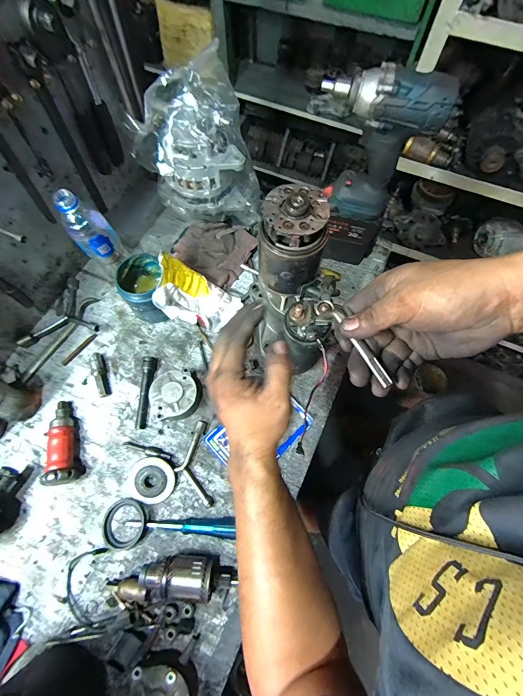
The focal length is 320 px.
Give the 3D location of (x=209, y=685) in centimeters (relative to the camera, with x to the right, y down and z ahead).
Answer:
(-7.0, 45.1, 42.7)

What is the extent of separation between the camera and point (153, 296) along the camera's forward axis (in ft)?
1.79

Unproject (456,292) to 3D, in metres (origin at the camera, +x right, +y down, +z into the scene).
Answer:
(0.141, -0.040, 0.231)

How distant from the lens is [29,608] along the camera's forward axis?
45.9cm

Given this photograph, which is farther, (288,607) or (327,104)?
(327,104)

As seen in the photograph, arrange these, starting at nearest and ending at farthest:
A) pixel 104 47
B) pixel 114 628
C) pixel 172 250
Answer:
pixel 114 628, pixel 104 47, pixel 172 250

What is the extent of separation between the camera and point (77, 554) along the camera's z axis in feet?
1.58

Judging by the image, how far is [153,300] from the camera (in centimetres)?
54.6

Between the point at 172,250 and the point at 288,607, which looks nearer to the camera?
the point at 288,607

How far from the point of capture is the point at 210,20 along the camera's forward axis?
1.07 m

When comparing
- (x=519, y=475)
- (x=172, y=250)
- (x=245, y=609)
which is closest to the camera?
(x=519, y=475)

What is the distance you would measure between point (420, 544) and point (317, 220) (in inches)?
12.22

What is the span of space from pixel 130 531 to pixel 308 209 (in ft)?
1.72

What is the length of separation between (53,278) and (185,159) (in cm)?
34.2

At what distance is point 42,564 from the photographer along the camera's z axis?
480 mm

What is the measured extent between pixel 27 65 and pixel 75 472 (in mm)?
561

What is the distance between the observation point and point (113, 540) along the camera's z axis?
0.49 meters

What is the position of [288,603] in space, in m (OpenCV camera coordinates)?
(0.026, 0.242, 0.301)

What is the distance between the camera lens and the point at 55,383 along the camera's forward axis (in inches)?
23.08

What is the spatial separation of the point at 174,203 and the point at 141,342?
1.013ft

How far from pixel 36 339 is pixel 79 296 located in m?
0.11

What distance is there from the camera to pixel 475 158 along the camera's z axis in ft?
3.06

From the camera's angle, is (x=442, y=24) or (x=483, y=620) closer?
(x=483, y=620)
